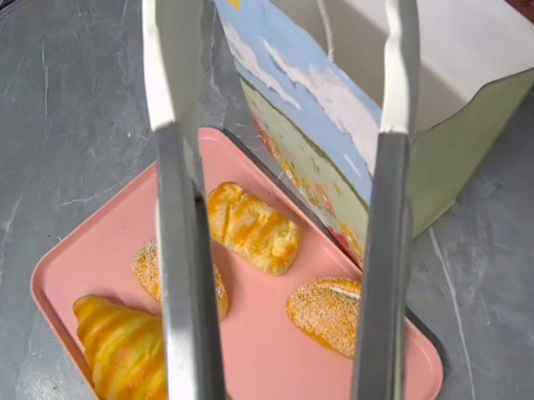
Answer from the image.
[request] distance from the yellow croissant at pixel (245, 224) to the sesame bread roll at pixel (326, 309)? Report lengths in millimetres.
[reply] 116 mm
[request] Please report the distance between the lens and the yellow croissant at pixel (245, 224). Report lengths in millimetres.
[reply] 478 mm
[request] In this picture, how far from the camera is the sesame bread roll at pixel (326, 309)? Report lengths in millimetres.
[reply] 430 mm
